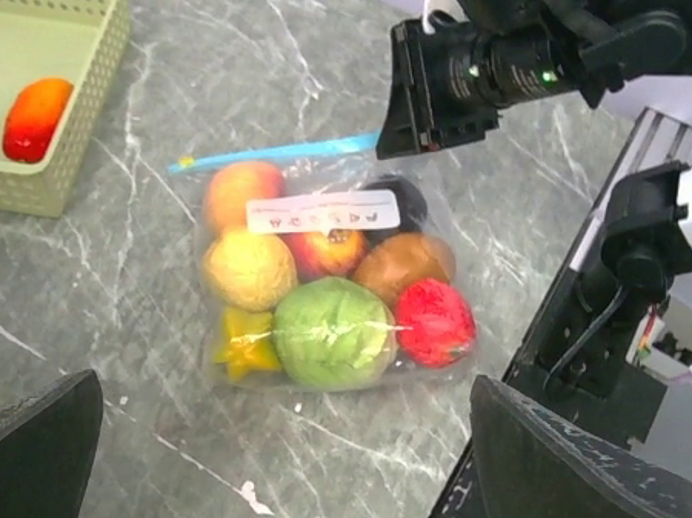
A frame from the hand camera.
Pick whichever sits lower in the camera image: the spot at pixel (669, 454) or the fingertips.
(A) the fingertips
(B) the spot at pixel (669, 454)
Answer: B
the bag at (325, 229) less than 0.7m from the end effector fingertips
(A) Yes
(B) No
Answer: A
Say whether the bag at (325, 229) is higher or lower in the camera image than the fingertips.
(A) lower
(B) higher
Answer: B
